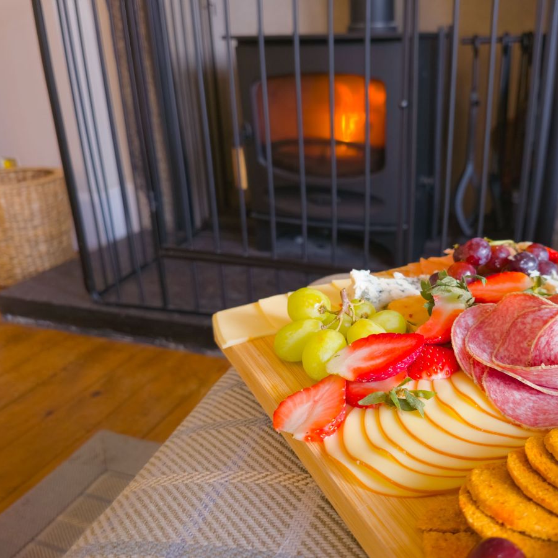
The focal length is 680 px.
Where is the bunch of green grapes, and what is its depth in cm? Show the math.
Location: (328, 329)
Edge pixels: (273, 342), (400, 314)
Size in pixels = sqrt((400 - 273)**2 + (342 - 314)**2) = 130 px
Real size ~ 8.3 cm
Depth = focal length * real size / size in pixels = 680 * 8.3 / 130 = 43.4 cm
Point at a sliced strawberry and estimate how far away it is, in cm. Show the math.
Location: (376, 356)
Edge pixels: (325, 370), (423, 343)
Size in pixels = sqrt((423 - 325)**2 + (370 - 343)**2) = 102 px
Real size ~ 5.8 cm
Depth = focal length * real size / size in pixels = 680 * 5.8 / 102 = 38.7 cm
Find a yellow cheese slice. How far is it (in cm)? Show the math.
Location: (386, 461)
Edge pixels: (341, 427), (446, 490)
Size in pixels = sqrt((446 - 341)**2 + (490 - 427)**2) = 122 px
Real size ~ 6.2 cm
Depth = focal length * real size / size in pixels = 680 * 6.2 / 122 = 34.6 cm
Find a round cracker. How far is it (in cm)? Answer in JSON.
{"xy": [555, 495], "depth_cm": 30.2}
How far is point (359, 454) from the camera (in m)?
0.355
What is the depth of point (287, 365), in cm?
44.3
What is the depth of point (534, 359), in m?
0.389
